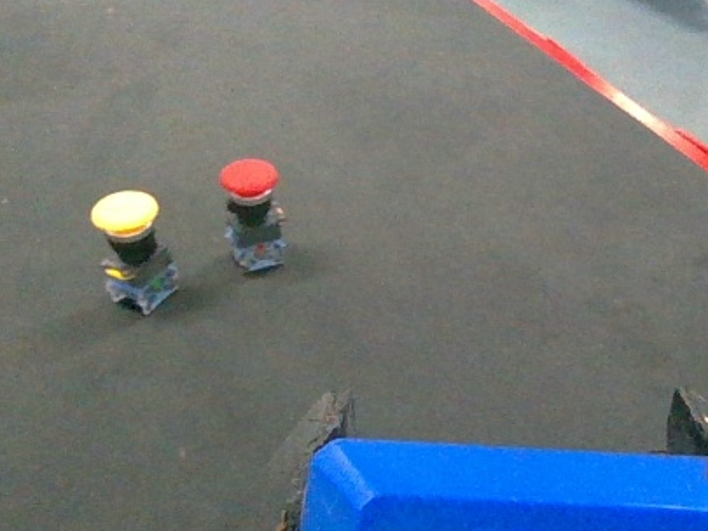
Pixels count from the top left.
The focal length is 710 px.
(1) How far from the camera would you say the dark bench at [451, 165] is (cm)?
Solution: 67.1 cm
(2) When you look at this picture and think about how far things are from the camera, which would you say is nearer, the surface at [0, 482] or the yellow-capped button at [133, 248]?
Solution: the surface at [0, 482]
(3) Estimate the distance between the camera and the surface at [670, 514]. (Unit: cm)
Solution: 6.4 cm
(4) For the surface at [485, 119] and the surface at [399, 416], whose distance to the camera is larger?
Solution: the surface at [485, 119]
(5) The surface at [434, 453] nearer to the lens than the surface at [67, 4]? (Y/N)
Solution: Y
